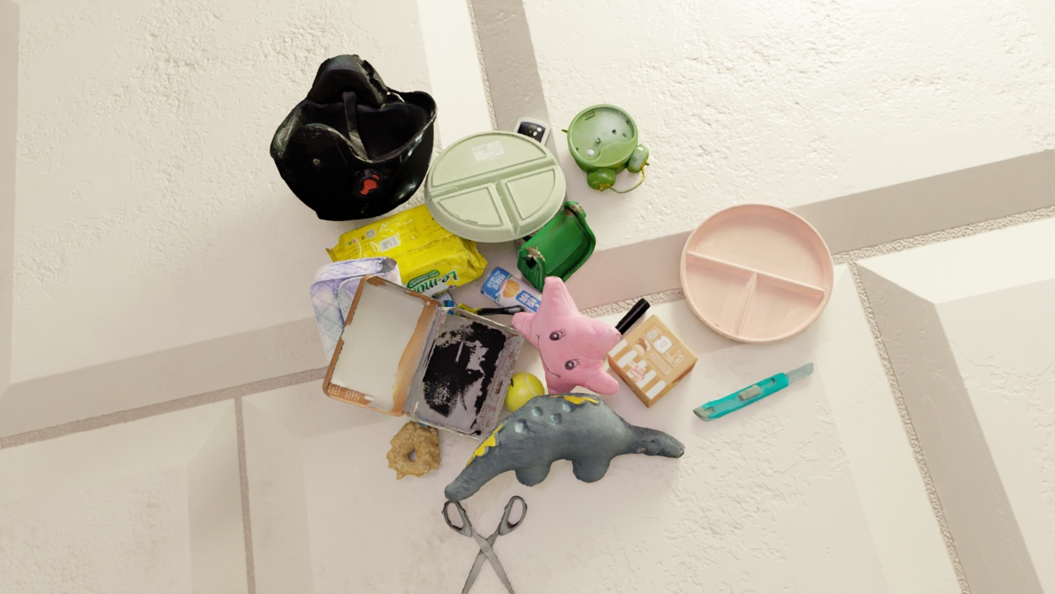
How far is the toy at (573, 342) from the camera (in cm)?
110.1
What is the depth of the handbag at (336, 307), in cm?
114.5
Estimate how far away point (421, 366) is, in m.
1.049
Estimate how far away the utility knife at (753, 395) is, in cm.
112.7
